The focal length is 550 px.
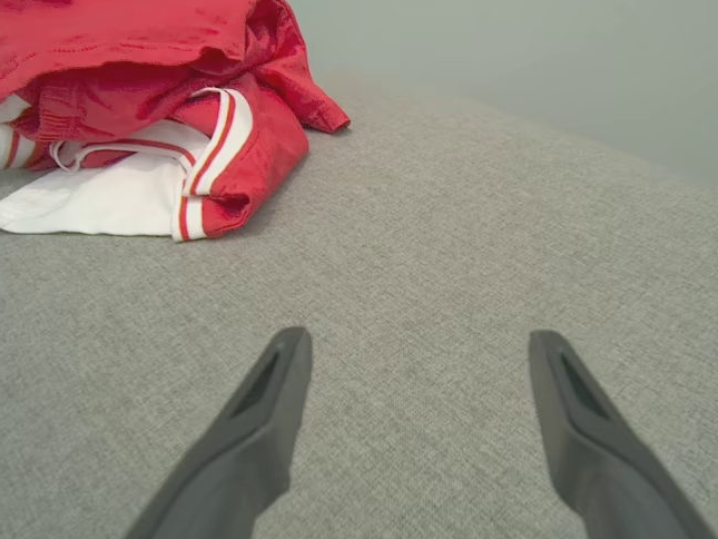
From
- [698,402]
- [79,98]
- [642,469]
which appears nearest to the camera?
[642,469]

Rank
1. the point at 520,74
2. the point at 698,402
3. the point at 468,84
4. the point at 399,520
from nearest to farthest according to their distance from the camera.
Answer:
the point at 399,520, the point at 698,402, the point at 520,74, the point at 468,84

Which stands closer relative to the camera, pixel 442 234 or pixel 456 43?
pixel 442 234

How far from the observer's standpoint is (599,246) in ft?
0.844

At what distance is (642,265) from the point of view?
244mm

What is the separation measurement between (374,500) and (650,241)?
18.8cm

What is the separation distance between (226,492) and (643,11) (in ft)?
2.180

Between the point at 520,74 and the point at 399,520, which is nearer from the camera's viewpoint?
the point at 399,520

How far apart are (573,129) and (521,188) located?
1.431 feet

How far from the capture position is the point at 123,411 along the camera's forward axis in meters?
0.202

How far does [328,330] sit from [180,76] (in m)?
0.192

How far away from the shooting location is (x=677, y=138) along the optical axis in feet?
1.950

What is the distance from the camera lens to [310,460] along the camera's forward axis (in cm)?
17.7

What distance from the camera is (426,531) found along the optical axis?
0.503 feet

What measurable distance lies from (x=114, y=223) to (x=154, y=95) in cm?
7.9

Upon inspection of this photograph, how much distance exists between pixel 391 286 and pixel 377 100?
24.4 cm

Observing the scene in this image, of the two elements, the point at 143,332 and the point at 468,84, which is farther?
the point at 468,84

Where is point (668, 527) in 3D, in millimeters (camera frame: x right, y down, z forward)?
(37, 31, 62)

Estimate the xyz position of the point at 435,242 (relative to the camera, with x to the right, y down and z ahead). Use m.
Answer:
(0.037, -0.013, 0.266)

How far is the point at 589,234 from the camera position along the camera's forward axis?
0.266m

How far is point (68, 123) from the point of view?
1.065 ft

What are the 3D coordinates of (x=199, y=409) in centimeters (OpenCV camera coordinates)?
(-5.6, 5.0, 19.8)

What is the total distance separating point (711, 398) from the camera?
18.0 cm
